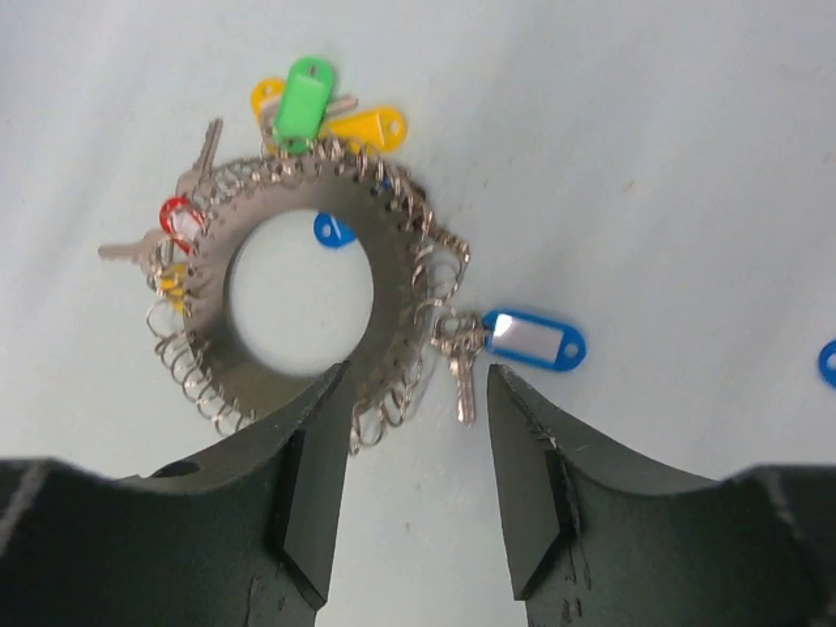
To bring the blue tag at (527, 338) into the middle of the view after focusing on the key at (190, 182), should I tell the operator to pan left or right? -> right
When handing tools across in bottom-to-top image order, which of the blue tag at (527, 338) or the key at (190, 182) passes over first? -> the blue tag
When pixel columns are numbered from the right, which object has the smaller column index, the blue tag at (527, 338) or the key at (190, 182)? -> the blue tag
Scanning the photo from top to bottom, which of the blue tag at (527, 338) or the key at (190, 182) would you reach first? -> the key
